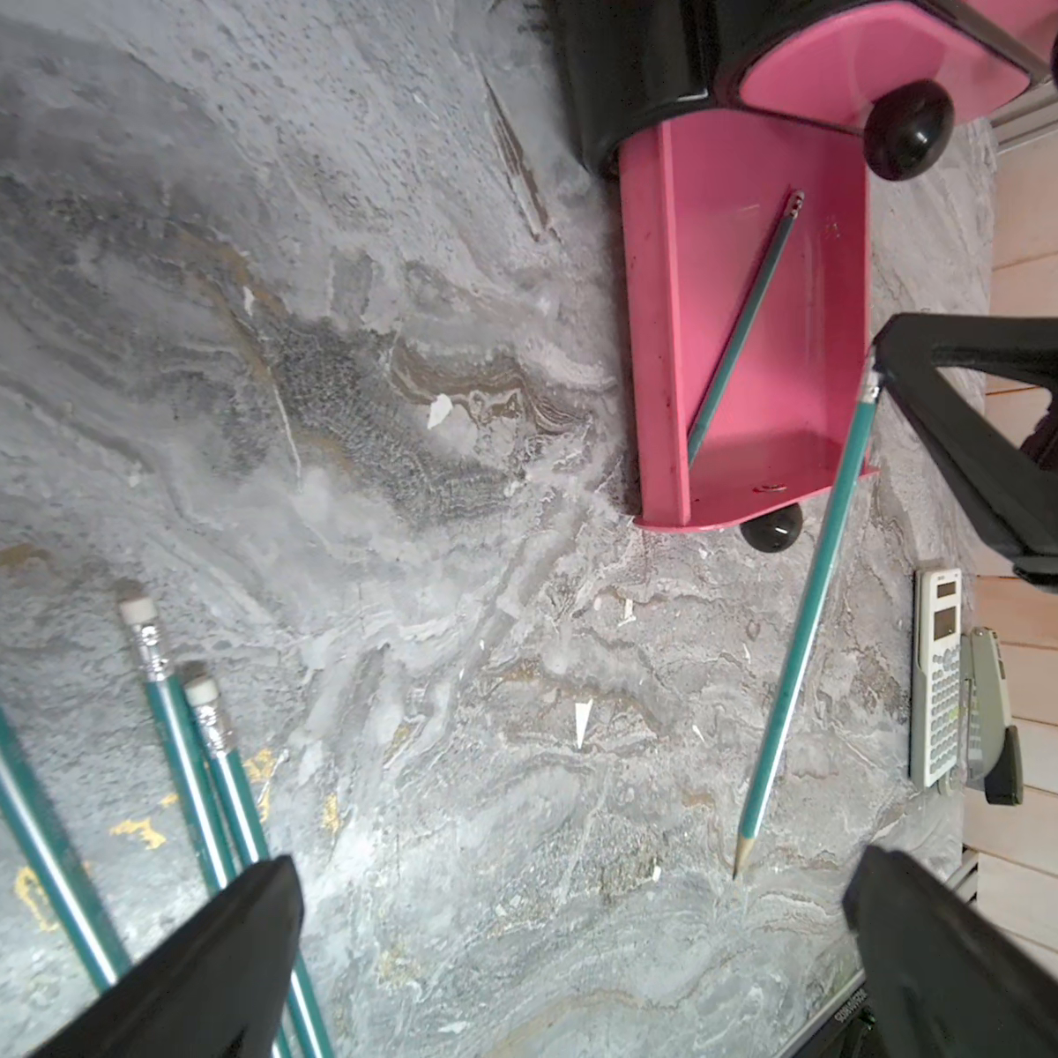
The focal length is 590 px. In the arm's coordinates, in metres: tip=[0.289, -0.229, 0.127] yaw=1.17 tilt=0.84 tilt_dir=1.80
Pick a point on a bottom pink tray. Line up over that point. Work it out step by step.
Bottom pink tray: at (661, 322)
Spot straight below the gripper: (327, 717)
Offset right in the picture: about 0.111 m
Offset up in the picture: about 0.127 m
Picture right, in the arm's axes = (cos(yaw), sin(yaw)) = (cos(1.17), sin(1.17)) = (0.390, 0.921)
Picture up, in the arm's axes = (-sin(yaw), cos(yaw)) = (-0.921, 0.390)
Move = offset right * picture right + offset up * picture up = 0.111 * (0.390, 0.921) + 0.127 * (-0.921, 0.390) = (-0.074, 0.152) m
Goal = tip + move = (0.289, -0.229) + (-0.074, 0.152) = (0.215, -0.077) m
Distance to move = sqrt((-0.074)^2 + 0.152^2) = 0.169 m
Lined up before the move (within 0.02 m)? 0.169 >= 0.02, so no
